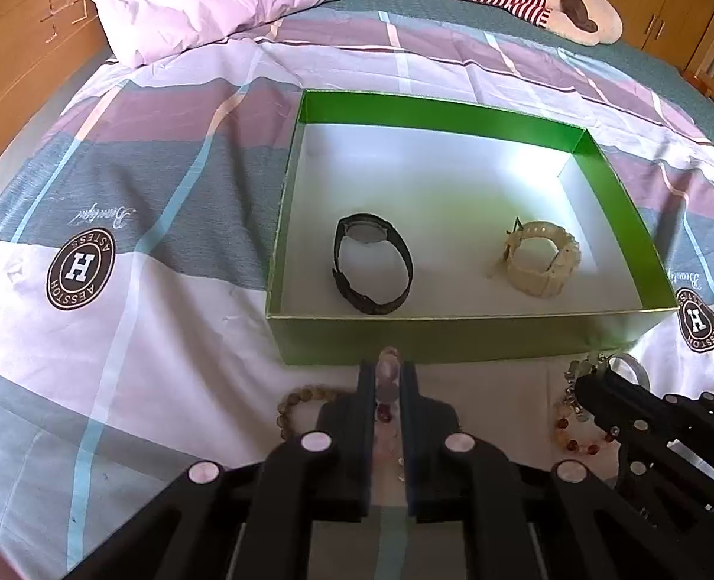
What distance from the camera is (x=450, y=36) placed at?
0.53m

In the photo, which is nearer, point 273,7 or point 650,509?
point 650,509

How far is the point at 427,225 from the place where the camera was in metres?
0.30

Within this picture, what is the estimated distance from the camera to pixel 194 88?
39.2cm

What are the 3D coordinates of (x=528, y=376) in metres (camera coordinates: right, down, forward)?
(0.122, 0.063, 0.235)

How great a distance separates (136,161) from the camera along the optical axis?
31.9cm

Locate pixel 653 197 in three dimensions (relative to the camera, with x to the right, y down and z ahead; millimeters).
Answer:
(395, -123, 357)

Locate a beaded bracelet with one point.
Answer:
(386, 362)

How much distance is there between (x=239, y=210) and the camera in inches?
11.45

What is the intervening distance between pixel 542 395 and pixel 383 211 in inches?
7.63

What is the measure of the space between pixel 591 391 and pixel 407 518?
0.13 meters

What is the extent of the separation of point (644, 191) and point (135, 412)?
59.5 cm

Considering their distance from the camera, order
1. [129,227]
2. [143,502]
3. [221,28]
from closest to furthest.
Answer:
[143,502] → [129,227] → [221,28]

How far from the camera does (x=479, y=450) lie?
0.07 metres

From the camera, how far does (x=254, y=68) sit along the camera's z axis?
0.40 metres

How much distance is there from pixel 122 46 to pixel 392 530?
687 mm

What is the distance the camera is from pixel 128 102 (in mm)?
374

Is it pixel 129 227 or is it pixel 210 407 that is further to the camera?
pixel 129 227
